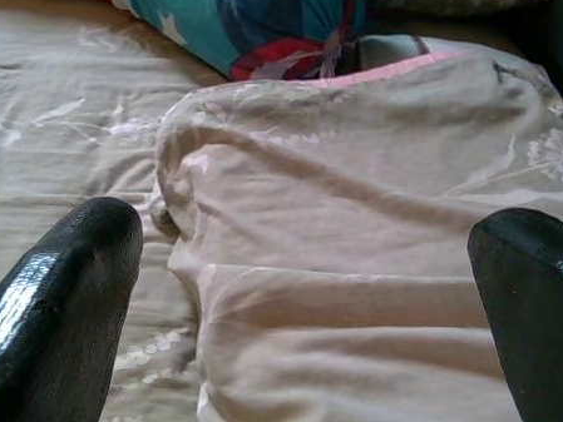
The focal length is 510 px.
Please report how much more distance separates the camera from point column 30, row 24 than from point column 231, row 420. My estimate is 51.1 cm.
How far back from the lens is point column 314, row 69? Approximately 62.5 cm.
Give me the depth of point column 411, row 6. Close to 79.3 cm.
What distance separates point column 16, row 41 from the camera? Depth: 76.2 cm.
